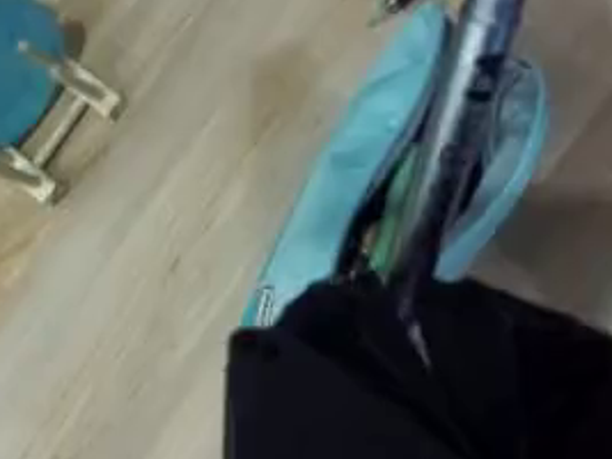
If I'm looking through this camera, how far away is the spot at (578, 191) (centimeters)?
Roughly 47.1 cm from the viewpoint.
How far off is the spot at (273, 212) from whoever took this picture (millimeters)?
Approximately 499 mm.
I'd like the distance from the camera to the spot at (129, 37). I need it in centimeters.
Approximately 52.8 cm.
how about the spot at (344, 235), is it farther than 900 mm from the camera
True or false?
false
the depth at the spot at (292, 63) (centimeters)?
Somewhere near 50.7 cm.
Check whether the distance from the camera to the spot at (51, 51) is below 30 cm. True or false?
false
